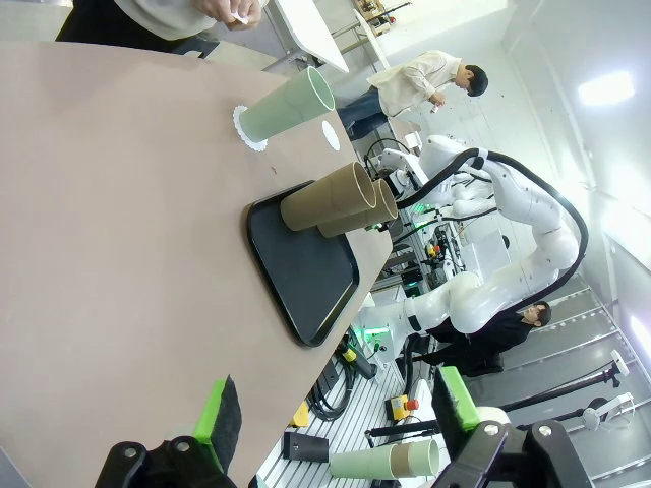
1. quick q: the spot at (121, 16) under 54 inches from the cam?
Yep
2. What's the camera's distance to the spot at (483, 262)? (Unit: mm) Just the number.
2560
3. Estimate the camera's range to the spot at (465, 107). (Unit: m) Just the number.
5.003
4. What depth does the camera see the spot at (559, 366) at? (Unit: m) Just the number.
3.372
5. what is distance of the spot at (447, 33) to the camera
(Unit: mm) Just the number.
3437
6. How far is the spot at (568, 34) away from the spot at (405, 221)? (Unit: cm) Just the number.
243.3
